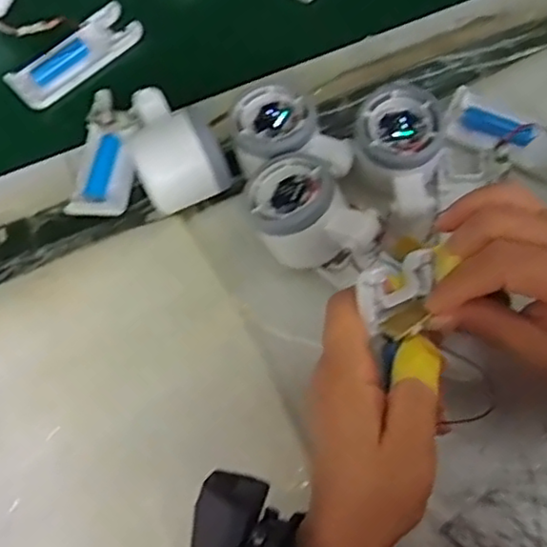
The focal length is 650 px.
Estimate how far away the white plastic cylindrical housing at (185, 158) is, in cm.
44.6
